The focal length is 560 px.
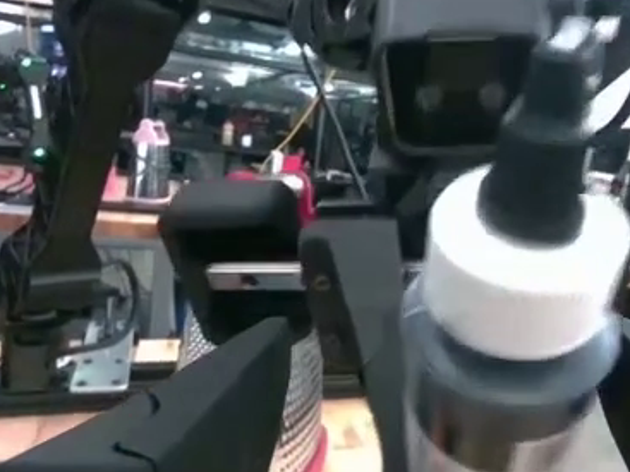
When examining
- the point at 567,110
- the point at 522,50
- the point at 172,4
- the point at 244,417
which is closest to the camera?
the point at 567,110

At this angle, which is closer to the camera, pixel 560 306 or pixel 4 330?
pixel 560 306

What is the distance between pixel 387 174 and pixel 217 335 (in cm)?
8.2

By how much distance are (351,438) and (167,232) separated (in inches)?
16.76

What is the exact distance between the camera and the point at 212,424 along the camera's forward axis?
0.240 feet

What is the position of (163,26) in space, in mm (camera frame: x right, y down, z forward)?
(-110, -156, 442)

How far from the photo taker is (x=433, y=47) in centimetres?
14.9

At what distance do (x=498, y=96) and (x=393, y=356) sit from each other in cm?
8.2

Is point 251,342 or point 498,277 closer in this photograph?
point 498,277

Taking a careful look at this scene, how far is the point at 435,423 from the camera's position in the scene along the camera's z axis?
0.08 m

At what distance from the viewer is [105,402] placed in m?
0.57

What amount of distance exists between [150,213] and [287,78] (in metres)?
3.10

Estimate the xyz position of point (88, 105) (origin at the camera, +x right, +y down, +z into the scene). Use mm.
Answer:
(-171, -100, 461)

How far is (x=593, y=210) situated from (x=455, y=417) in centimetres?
3.5

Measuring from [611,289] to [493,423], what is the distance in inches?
0.99

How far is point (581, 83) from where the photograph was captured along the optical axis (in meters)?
0.06

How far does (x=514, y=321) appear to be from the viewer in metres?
0.07

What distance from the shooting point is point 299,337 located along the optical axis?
0.20 m

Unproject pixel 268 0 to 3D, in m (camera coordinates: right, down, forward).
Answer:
(-0.025, -0.132, 0.325)

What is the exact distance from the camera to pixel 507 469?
0.08 meters

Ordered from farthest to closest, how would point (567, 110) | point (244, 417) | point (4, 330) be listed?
point (4, 330), point (244, 417), point (567, 110)

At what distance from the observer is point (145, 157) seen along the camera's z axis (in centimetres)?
178.0

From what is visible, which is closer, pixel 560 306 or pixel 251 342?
pixel 560 306
